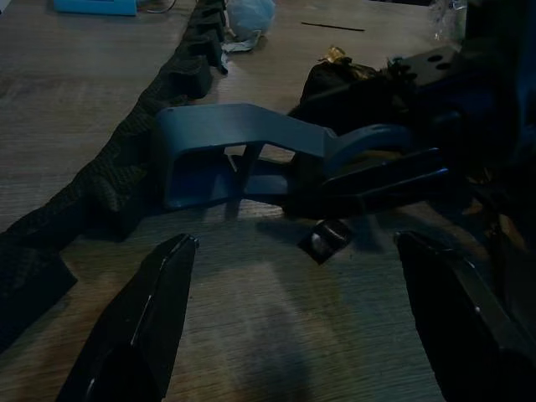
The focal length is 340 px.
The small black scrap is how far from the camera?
18.1 cm from the camera.
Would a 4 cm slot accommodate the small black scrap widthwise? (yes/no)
Yes
